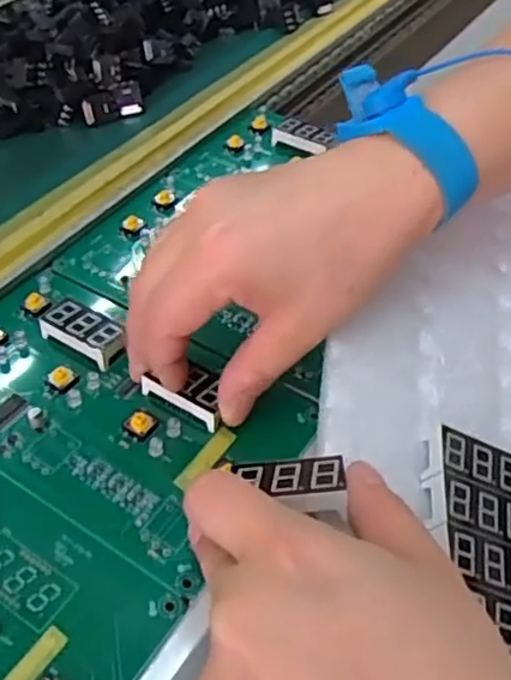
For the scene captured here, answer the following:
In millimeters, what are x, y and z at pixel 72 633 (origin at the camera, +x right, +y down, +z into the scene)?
(-62, 100, 239)

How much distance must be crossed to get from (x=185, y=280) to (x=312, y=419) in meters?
0.091

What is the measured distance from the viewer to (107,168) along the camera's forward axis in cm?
40.9

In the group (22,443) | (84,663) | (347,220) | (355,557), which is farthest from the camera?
(22,443)

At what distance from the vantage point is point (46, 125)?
0.451 m

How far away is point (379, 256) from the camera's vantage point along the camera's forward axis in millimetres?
262

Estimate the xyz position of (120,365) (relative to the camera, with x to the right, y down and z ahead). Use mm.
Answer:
(-61, 11, 322)

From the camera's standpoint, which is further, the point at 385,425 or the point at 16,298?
the point at 16,298

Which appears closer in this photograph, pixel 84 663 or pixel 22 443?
pixel 84 663

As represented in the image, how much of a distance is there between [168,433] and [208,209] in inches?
3.81

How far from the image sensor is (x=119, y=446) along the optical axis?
11.49 inches

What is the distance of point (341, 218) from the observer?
25.6 cm

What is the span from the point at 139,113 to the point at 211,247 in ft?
0.793

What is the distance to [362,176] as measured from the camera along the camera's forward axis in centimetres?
26.4

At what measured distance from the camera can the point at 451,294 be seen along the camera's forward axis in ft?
1.047

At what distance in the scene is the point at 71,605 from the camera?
246mm

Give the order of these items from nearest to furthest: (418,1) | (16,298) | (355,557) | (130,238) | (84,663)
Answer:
(355,557)
(84,663)
(16,298)
(130,238)
(418,1)

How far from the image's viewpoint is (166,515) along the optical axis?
0.271 metres

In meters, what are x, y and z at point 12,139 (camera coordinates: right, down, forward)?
(-0.151, -0.124, 0.441)

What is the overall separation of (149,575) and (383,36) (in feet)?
1.736

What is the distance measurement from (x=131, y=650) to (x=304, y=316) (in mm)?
131

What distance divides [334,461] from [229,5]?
0.425 m

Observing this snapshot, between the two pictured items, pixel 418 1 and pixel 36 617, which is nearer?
pixel 36 617
